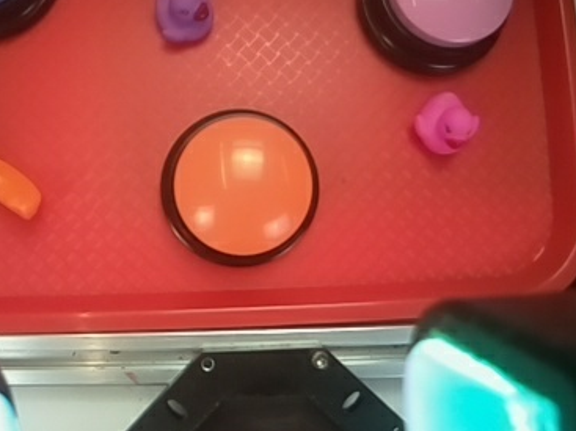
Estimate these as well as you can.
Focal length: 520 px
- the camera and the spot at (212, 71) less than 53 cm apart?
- Yes
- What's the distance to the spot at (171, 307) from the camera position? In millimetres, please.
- 280 mm
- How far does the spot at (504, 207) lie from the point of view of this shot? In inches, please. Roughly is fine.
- 12 in
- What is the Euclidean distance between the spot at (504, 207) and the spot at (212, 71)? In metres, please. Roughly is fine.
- 0.19 m
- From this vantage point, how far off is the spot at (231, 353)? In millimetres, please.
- 274 mm
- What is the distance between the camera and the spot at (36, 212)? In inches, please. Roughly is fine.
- 11 in
